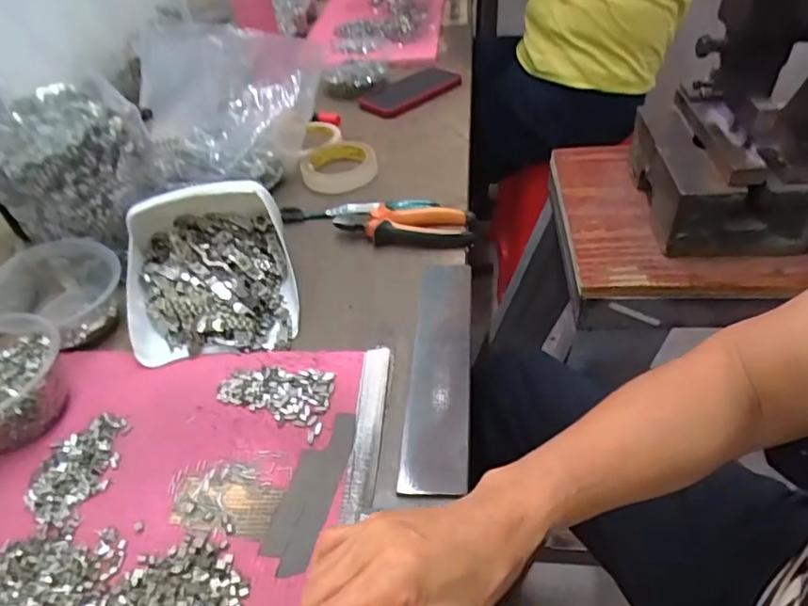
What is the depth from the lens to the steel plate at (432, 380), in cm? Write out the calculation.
Opposite edges: (438, 264), (431, 495)
Actual size parallel to the image plane ≈ 19.9 cm
Apparent size = sqrt((438 - 431)^2 + (495 - 264)^2) = 231 px
Focal length ≈ 560 px
Distance = focal length * actual size / apparent size = 560 * 19.9 / 231 = 48.2 cm
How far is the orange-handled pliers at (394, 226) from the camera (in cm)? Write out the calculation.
Opposite edges: (333, 223), (473, 227)
Actual size parallel to the image plane ≈ 15.5 cm
Apparent size = sqrt((473 - 333)^2 + (227 - 223)^2) = 140 px
Distance = focal length * actual size / apparent size = 560 * 15.5 / 140 = 62.0 cm
